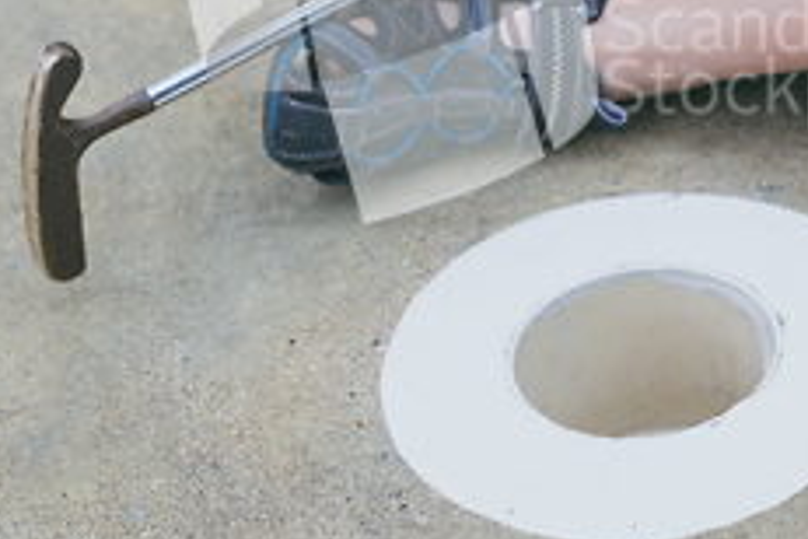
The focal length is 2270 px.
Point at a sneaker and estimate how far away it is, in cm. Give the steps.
Pixel: (431, 78)
Edge pixels: (267, 106), (582, 50)
Apparent size = sqrt((582 - 267)**2 + (106 - 50)**2) = 320 px
True size ~ 14.3 cm
Distance from the camera = focal length * true size / apparent size = 2270 * 14.3 / 320 = 101.4 cm
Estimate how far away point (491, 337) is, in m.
0.927
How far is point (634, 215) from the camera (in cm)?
98.8
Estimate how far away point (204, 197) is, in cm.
102.9
